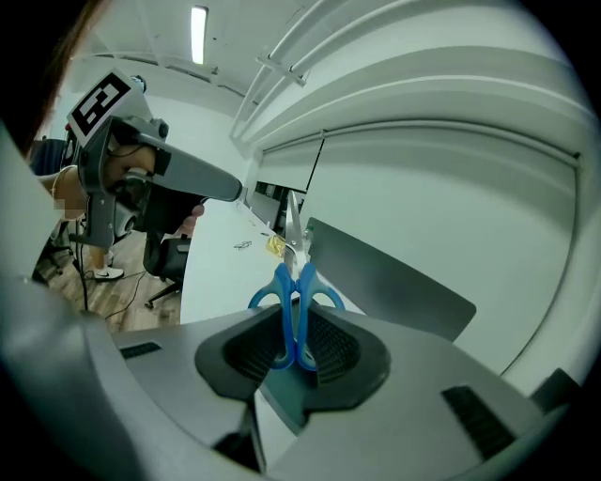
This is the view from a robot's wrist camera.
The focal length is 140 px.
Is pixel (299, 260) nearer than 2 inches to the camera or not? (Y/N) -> N.
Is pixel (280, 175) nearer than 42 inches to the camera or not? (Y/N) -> N.
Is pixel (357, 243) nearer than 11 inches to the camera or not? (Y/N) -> N.
